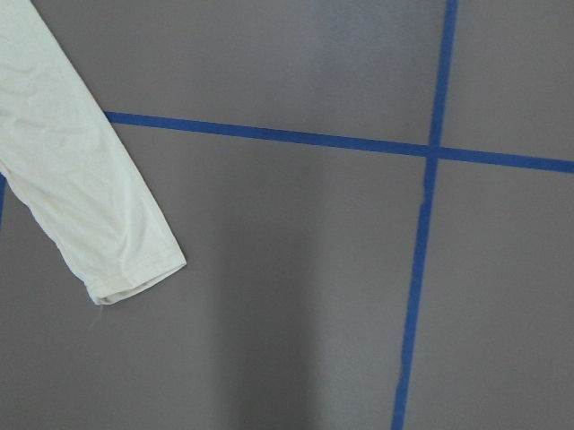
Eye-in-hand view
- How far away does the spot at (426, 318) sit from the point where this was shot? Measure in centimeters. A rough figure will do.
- 36 centimeters
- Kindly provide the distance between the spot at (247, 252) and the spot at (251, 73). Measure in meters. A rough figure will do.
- 0.16 meters
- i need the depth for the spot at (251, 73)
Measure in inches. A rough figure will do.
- 15 inches
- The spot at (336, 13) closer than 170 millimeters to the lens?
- no
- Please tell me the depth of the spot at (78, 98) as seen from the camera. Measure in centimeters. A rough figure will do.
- 39 centimeters
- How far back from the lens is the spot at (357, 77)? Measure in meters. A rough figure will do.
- 0.36 meters
